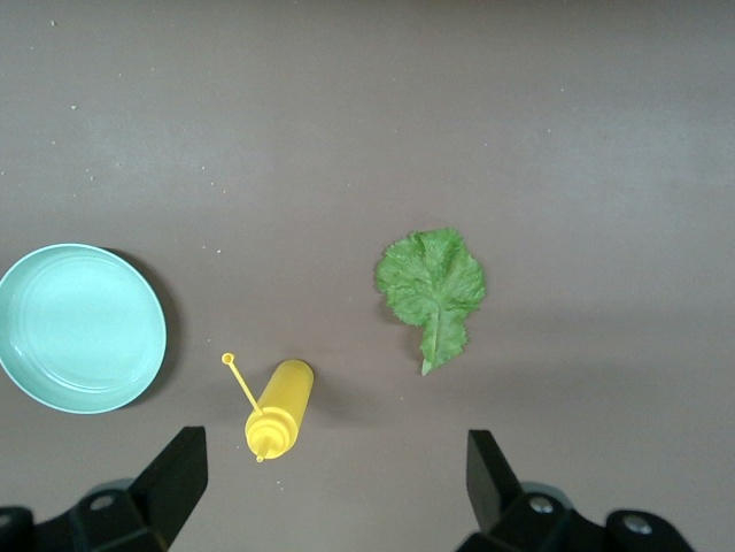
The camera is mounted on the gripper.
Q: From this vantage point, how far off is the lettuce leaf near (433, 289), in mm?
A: 510 millimeters
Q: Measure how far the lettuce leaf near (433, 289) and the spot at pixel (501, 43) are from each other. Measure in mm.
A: 281 millimeters
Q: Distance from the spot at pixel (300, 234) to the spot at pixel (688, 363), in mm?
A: 493 millimeters
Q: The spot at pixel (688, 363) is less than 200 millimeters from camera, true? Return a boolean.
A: False
